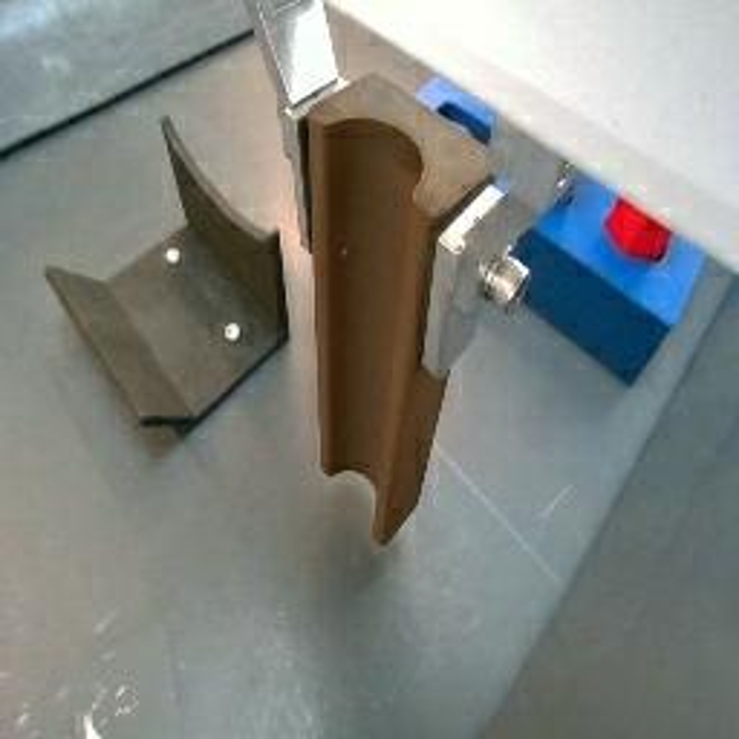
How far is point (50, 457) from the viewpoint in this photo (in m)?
0.272

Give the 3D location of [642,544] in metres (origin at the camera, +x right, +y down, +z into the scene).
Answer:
(0.148, 0.069, 0.235)

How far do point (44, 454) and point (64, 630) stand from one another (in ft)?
0.281

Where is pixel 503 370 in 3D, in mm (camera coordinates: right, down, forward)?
(99, 1, 314)

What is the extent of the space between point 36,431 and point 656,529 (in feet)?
1.197

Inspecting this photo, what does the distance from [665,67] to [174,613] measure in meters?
0.258

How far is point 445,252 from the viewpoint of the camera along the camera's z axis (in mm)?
107

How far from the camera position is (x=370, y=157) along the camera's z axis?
0.437 ft

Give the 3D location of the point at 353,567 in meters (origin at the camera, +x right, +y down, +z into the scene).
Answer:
(-0.004, 0.083, 0.251)

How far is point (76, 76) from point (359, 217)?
0.415m

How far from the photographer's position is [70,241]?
35.3cm

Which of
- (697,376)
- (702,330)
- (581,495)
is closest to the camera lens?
(581,495)

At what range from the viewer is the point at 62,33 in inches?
16.16

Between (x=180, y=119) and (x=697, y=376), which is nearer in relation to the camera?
(x=697, y=376)

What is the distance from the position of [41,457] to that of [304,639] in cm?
18.2

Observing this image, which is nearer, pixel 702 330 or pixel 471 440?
pixel 471 440

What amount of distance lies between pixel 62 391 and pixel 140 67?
0.280 m

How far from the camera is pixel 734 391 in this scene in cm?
27.4

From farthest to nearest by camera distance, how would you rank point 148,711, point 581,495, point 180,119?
point 180,119, point 581,495, point 148,711

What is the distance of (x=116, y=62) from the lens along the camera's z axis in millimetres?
433

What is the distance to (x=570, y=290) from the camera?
1.010 feet

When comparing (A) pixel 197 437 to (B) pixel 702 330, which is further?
(B) pixel 702 330

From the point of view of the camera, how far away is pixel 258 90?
45.5 cm
